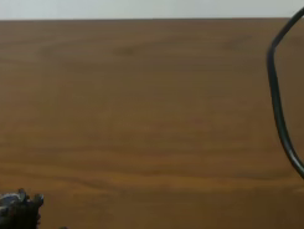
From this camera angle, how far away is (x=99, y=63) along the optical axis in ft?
1.706

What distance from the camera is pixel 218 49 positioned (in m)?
0.522

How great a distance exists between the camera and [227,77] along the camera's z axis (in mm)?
462

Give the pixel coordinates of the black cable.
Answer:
(295, 158)

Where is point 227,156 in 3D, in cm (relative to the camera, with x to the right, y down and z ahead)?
(6.7, 3.7, 35.6)

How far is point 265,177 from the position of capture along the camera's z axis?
1.079 ft

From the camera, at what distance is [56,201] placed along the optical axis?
13.40 inches

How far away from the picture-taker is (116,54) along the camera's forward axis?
53.5cm

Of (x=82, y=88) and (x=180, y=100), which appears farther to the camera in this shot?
(x=82, y=88)

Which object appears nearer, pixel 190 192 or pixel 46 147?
pixel 190 192

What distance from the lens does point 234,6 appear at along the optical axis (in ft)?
1.937

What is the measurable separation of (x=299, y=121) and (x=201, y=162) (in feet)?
0.361

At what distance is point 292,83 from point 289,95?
0.024 metres

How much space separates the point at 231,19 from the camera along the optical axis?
595 millimetres

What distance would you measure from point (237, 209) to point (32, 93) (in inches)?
10.84

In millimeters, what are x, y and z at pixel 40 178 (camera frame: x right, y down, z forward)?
(-90, 52, 364)

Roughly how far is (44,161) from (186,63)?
207 millimetres

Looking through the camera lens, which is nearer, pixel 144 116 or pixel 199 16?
pixel 144 116
